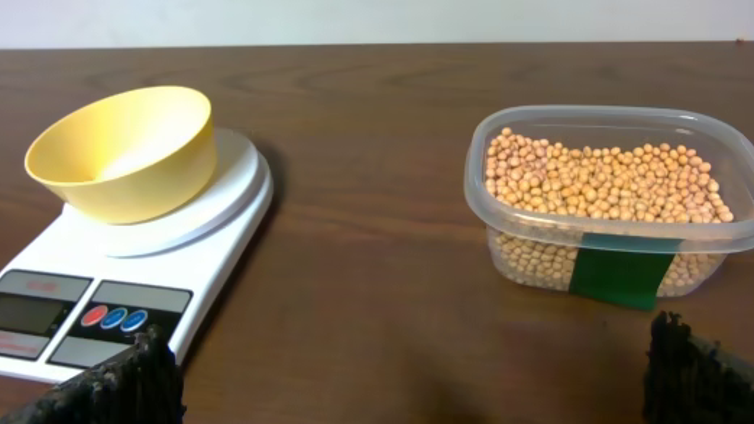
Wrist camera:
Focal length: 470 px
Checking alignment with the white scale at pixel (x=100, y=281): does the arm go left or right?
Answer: The white scale at pixel (x=100, y=281)? left.
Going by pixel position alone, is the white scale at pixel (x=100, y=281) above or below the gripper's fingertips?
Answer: In the photo, the white scale at pixel (x=100, y=281) is above the gripper's fingertips.
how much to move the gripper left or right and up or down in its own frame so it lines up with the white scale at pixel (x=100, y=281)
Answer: It's 19.4 cm left and 9.4 cm down.
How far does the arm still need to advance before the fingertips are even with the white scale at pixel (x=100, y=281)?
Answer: Around 17.7 cm forward.
